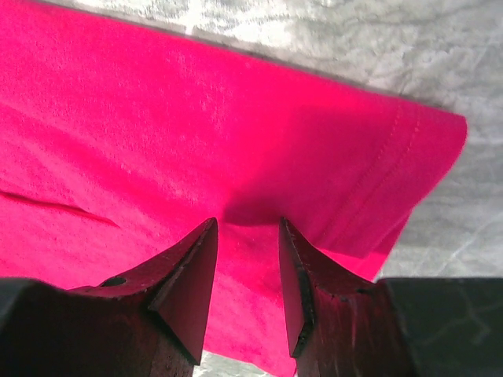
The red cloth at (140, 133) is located 63 millimeters from the end effector's fingertips.
